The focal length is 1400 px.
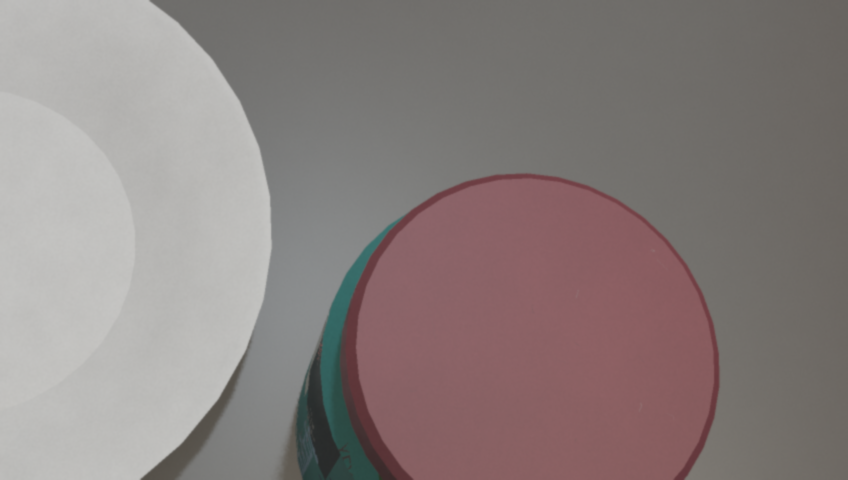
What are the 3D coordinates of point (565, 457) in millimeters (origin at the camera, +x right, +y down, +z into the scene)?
(29, 45, 292)

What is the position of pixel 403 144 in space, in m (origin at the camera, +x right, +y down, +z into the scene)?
(-0.006, -0.028, 0.416)

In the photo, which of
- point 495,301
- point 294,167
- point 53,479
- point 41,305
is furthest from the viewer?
point 294,167

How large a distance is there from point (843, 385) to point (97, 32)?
9.40 inches

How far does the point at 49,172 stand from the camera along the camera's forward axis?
0.39 m

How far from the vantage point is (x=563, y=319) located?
0.30 m

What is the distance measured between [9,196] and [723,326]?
0.21m

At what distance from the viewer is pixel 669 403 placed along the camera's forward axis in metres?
0.30

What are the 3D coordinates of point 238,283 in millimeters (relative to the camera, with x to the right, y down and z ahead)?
(-49, 12, 373)

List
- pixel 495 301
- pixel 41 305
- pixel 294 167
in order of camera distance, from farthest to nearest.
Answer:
pixel 294 167 → pixel 41 305 → pixel 495 301

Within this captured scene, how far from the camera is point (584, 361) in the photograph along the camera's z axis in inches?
11.78

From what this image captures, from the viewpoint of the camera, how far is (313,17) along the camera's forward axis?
1.393 feet

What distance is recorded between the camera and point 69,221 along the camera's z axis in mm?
388

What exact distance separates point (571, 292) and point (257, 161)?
0.12 meters

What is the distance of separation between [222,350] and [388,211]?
0.07m

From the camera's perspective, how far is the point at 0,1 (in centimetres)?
39.3

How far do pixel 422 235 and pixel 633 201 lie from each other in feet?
0.45

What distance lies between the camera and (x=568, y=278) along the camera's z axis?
30.5cm

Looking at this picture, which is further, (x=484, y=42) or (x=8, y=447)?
(x=484, y=42)

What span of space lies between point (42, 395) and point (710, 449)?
18.6 centimetres

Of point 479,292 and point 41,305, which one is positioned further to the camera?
point 41,305

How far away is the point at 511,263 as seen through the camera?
0.30 meters

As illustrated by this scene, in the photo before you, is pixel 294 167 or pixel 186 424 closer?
pixel 186 424
